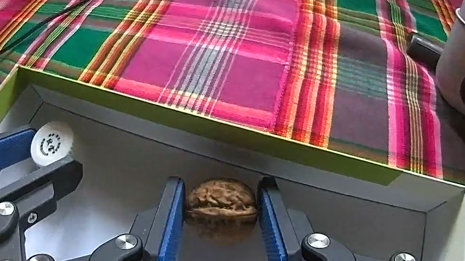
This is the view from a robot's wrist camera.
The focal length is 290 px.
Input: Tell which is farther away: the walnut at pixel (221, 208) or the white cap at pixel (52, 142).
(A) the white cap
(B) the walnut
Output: A
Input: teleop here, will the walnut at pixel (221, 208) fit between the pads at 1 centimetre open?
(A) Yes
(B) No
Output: B
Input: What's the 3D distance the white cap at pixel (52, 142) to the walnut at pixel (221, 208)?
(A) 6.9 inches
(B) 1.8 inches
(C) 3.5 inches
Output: C
